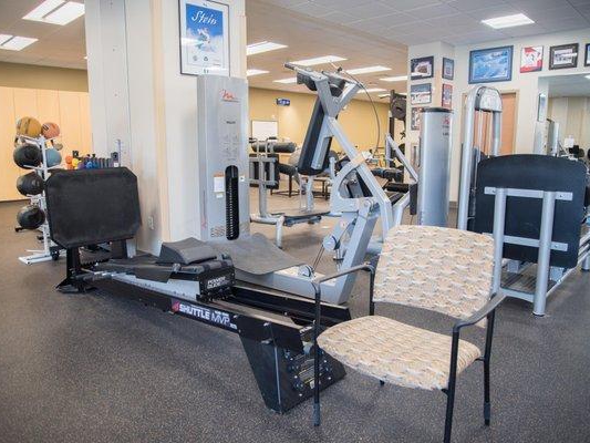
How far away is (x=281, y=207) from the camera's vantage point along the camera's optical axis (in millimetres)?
7879

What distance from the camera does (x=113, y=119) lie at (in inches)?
191

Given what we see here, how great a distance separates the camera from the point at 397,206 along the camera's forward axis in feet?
14.2

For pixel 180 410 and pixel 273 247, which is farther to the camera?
pixel 273 247

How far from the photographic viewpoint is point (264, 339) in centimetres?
204

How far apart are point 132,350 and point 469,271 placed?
1988mm

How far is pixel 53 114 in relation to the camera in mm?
9366

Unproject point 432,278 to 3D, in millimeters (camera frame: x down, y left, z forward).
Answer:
(251, -604, 1954)

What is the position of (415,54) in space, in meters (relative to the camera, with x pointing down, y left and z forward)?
(-3.13, -2.27, 8.34)

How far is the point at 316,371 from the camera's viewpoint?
182 centimetres

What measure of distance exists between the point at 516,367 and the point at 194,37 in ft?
12.9

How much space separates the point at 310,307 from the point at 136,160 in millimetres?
2865

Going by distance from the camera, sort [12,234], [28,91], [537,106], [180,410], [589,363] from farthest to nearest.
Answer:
[28,91] > [537,106] > [12,234] > [589,363] > [180,410]

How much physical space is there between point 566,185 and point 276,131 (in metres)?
12.7

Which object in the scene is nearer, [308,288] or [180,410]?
[180,410]

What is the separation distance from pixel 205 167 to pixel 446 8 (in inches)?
170

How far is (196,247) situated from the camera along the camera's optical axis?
299 centimetres

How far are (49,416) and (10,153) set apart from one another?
29.1 ft

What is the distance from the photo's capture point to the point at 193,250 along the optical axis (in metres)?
2.94

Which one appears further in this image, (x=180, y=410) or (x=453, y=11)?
(x=453, y=11)

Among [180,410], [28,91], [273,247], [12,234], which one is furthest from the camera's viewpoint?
[28,91]

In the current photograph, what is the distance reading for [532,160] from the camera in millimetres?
3235

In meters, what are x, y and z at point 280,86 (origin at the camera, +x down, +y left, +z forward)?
(-4.38, 0.47, 14.36)
